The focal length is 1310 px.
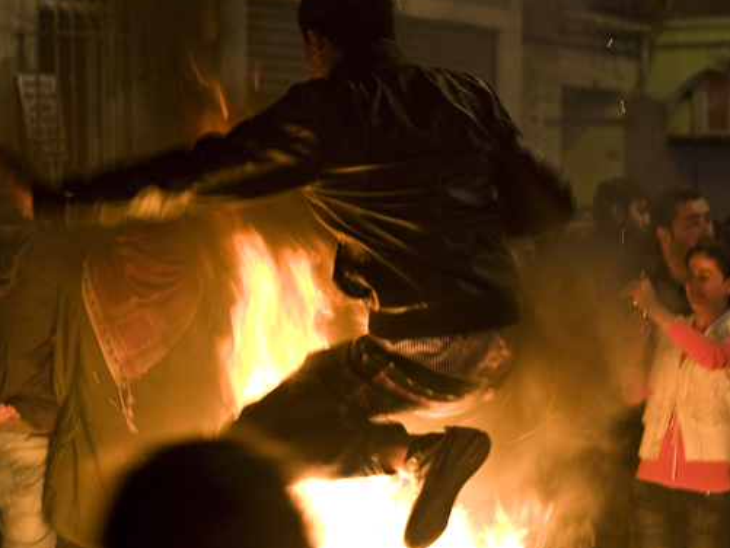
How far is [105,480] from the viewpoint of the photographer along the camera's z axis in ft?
17.4

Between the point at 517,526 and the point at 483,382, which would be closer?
the point at 483,382

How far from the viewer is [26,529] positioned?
540 centimetres

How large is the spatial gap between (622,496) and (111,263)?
242 cm

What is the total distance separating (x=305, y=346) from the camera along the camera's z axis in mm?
5026

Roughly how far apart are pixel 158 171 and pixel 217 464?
135cm

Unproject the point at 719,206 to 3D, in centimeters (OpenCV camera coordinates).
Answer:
(438, -84, 1596)

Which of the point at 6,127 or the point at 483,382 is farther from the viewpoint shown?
the point at 6,127

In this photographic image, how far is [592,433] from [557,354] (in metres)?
0.46

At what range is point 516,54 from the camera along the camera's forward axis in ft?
34.4

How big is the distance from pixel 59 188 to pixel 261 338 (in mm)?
1636

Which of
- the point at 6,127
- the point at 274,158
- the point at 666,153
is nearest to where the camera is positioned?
the point at 274,158

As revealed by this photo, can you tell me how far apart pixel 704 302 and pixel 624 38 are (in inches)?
344

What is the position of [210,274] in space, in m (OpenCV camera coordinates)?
(-0.61, 0.00, 5.31)

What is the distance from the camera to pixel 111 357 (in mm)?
5336

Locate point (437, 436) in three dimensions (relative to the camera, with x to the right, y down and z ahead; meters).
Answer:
(0.22, 0.49, 3.96)

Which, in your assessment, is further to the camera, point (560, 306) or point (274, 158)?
point (560, 306)

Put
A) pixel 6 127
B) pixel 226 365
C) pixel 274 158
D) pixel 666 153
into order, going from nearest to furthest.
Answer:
pixel 274 158, pixel 226 365, pixel 6 127, pixel 666 153

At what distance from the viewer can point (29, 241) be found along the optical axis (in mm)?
5452

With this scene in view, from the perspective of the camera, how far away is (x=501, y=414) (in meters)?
4.26

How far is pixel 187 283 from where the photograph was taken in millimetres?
5313

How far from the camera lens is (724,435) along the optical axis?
516 cm

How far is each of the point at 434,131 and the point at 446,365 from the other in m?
0.68
